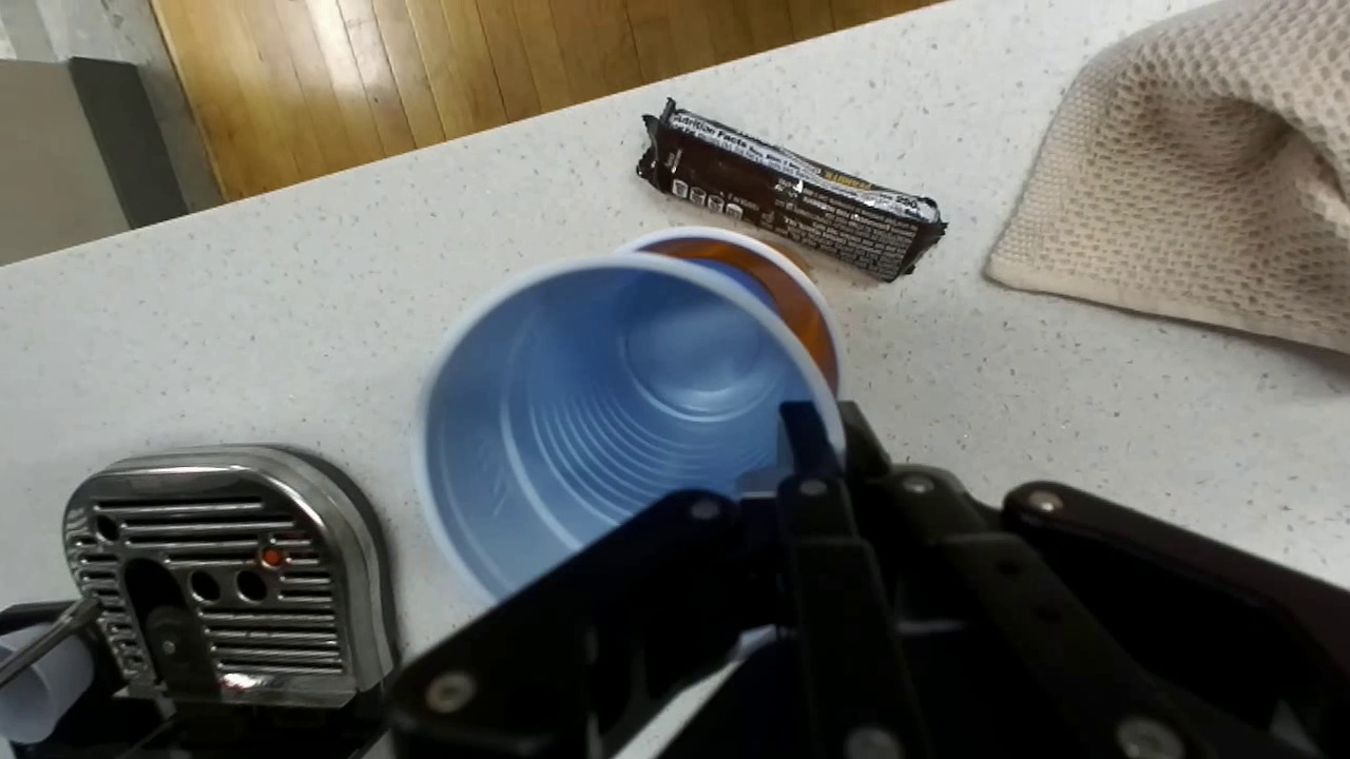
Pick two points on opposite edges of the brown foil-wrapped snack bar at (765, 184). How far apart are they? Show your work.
Actual size ≈ 12.0 cm
Edge pixels: (651, 141), (928, 247)
Size in pixels = sqrt((928 - 651)^2 + (247 - 141)^2) = 297 px
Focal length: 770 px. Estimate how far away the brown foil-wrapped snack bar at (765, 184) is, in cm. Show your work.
Depth = focal length * actual size / size in pixels = 770 * 12.0 / 297 = 31.1 cm
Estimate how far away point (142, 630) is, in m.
0.454
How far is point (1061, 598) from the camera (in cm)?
9.2
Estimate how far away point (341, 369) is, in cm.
41.3
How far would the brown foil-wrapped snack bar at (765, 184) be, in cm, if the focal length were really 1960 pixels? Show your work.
Depth = focal length * actual size / size in pixels = 1960 * 12.0 / 297 = 79.2 cm
